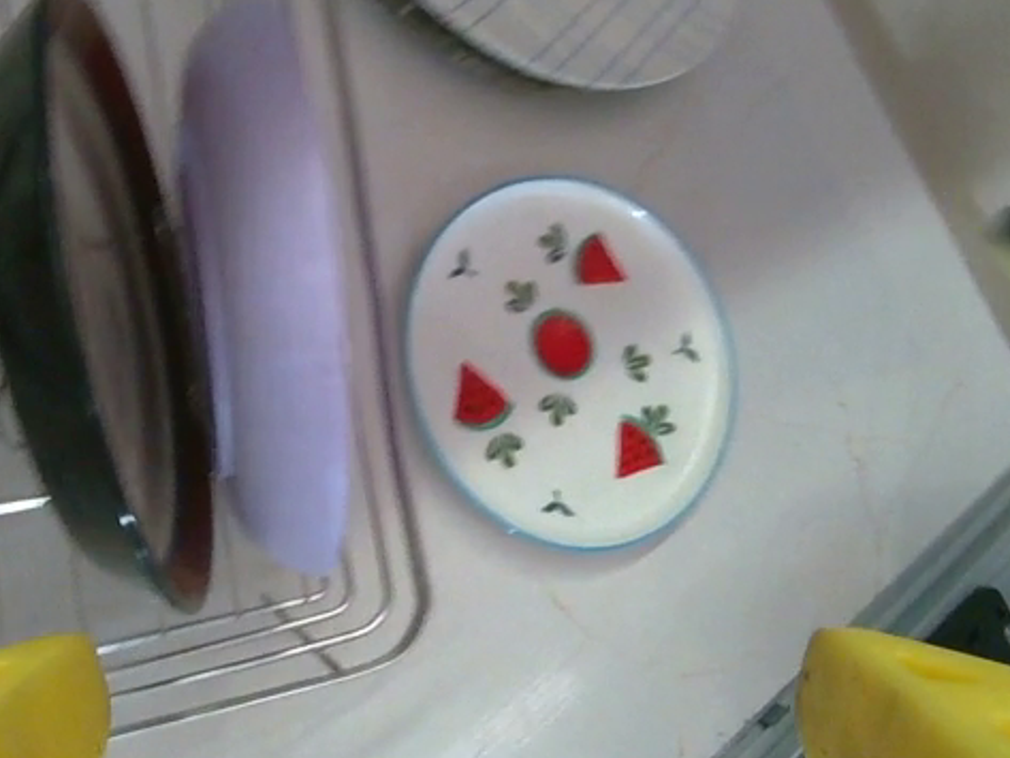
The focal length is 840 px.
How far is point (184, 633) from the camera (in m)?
0.368
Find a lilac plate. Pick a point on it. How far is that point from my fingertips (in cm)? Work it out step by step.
Where the fingertips would meet: pixel (450, 674), depth ≈ 9.4 cm
Lilac plate: pixel (267, 342), depth ≈ 21.4 cm
Ahead = object depth - fingertip depth = 21.4 - 9.4 = 12.0 cm
Right of the fingertips ≈ -4.5 cm
Down from the fingertips ≈ -4.0 cm
Distance = √(ahead² + right² + down²) = √(12.0² + (-4.5)² + (-4.0)²) = 13.4 cm
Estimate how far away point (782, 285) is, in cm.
54.8
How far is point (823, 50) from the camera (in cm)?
60.9
